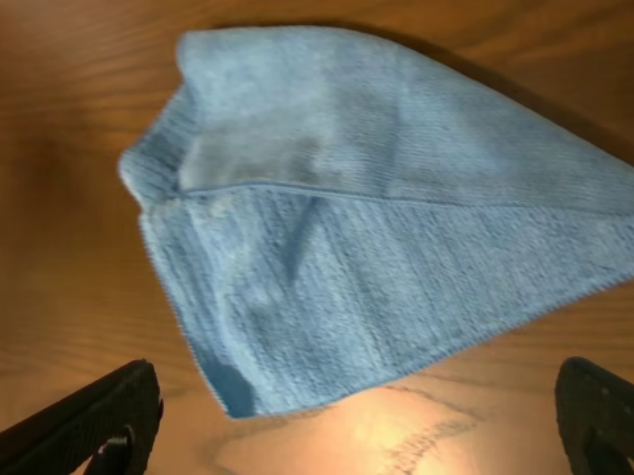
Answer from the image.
<question>What's the left-right separation from the fingertips to the cloth at pixel column 379, row 215?</question>
<answer>1.5 centimeters right</answer>
<question>From where this photo was taken, how far away is the cloth at pixel column 379, row 215?</question>
<answer>Approximately 23.7 centimeters</answer>
